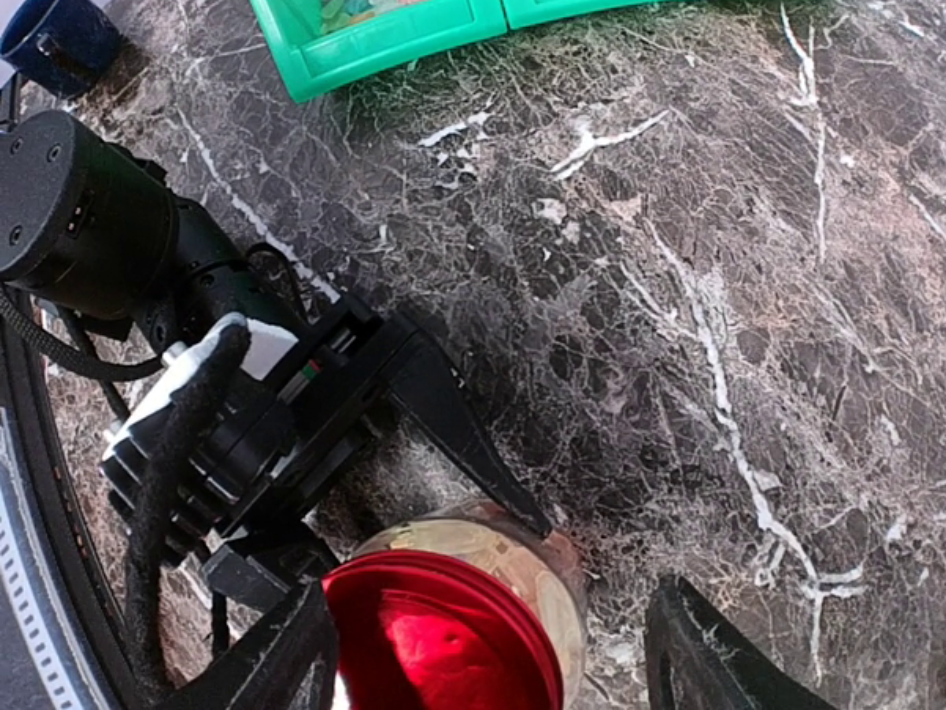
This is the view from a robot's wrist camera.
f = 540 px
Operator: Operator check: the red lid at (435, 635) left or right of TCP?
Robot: Left
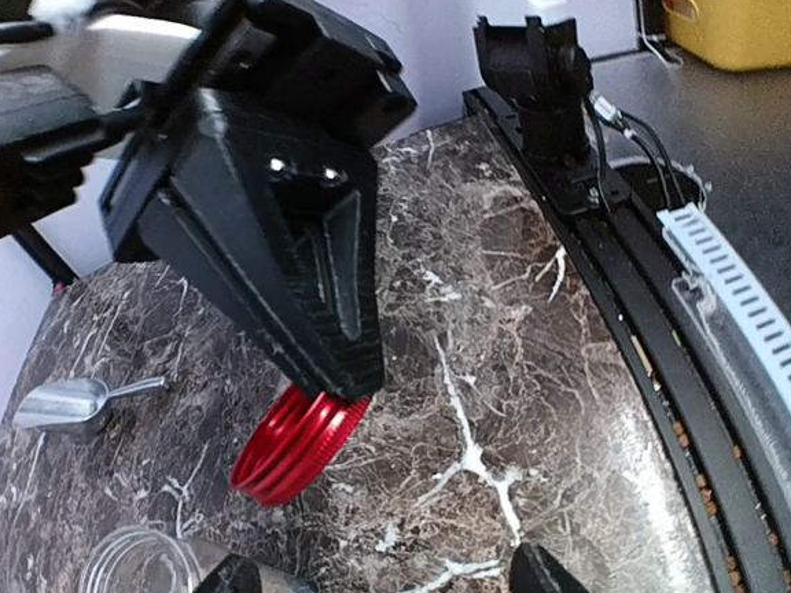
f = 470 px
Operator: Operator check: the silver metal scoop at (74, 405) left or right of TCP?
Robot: Left
